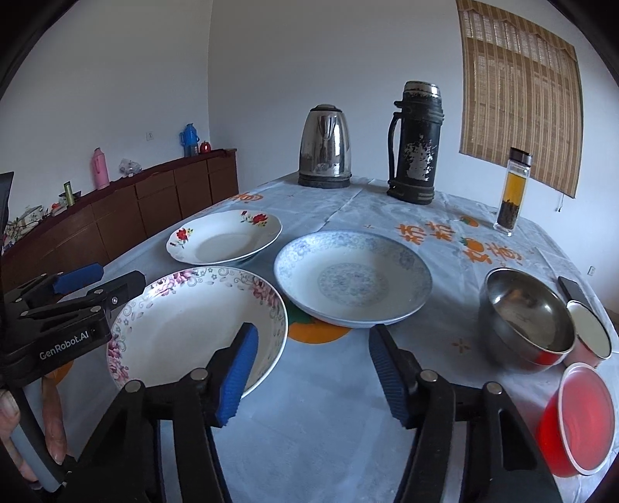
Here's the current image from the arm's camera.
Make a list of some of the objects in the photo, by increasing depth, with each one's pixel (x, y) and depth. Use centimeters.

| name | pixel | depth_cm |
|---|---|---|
| white floral plate | [180, 320] | 21.5 |
| blue and white plate | [351, 279] | 28.0 |
| white floral plate | [228, 237] | 37.2 |
| black thermos flask | [422, 116] | 44.1 |
| silver electric kettle | [325, 161] | 62.1 |
| blue thermos bottle | [189, 138] | 198.9 |

